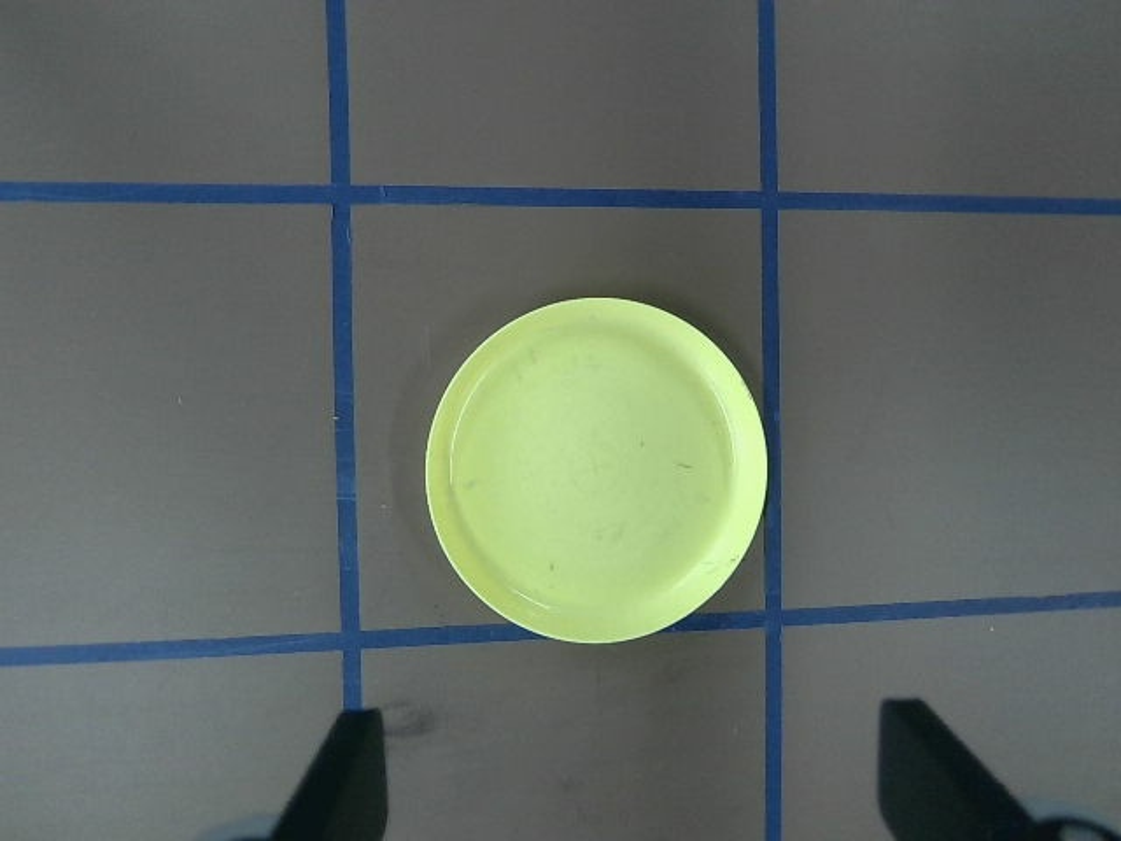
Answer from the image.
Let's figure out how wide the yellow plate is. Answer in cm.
18.5 cm
